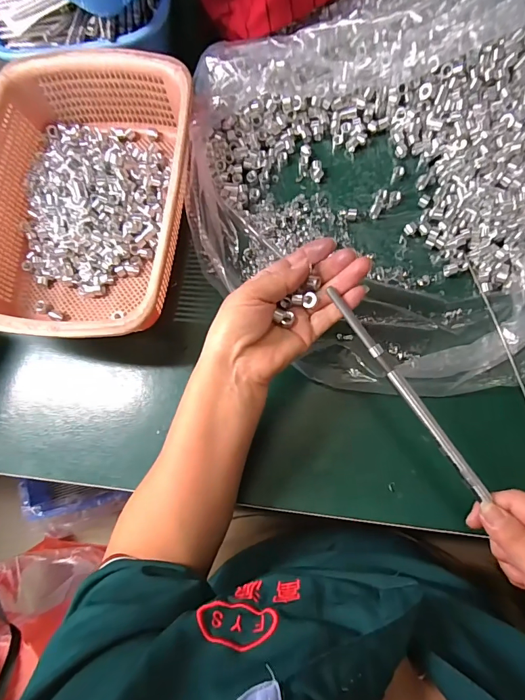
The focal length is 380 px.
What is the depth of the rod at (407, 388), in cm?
31.3
